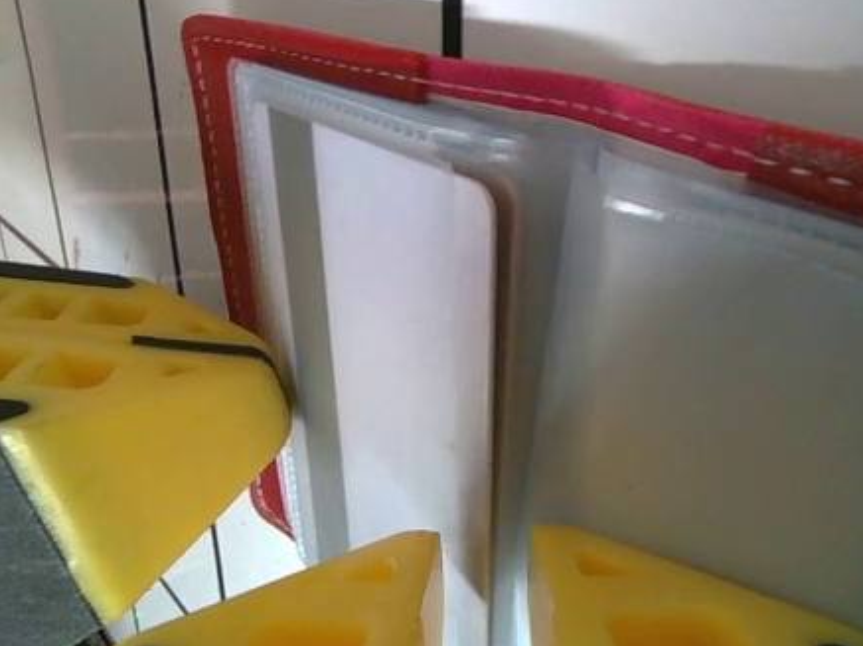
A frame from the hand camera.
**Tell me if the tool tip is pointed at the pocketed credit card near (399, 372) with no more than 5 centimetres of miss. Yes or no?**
Yes

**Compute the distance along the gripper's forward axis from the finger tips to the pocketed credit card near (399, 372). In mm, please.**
The pocketed credit card near (399, 372): 16 millimetres.

